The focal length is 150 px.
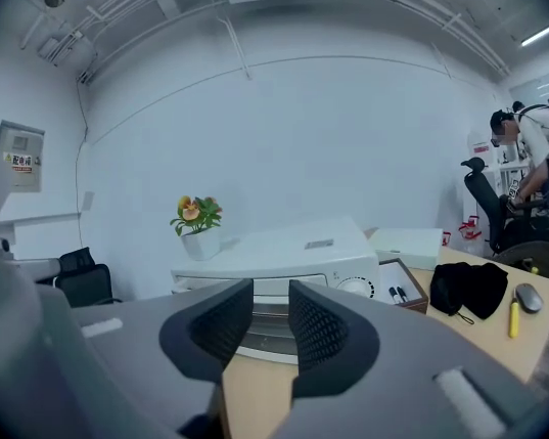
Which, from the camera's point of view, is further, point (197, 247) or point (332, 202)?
point (332, 202)

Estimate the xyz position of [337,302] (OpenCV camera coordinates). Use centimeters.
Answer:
(3.5, 4.6, 7.7)

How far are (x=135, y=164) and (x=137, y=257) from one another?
751 mm

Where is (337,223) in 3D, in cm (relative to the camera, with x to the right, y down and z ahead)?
(14.7, 1.1, 34.4)

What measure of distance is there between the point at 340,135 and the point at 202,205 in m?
0.997

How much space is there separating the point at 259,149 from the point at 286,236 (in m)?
0.751

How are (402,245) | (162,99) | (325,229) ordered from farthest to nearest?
1. (162,99)
2. (402,245)
3. (325,229)

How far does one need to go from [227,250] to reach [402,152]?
135.7cm

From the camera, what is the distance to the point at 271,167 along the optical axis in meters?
0.935

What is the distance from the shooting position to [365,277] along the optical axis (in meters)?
0.180

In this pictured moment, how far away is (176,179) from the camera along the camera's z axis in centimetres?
93.8

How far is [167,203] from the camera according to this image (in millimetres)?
958

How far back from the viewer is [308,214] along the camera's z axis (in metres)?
0.974

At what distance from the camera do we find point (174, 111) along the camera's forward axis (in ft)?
2.855

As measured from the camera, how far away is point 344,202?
3.169 ft

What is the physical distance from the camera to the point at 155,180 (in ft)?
3.073

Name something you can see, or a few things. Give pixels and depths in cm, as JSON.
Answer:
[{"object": "toaster oven", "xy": [293, 250], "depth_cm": 27.0}]

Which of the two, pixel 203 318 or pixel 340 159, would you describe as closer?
pixel 203 318
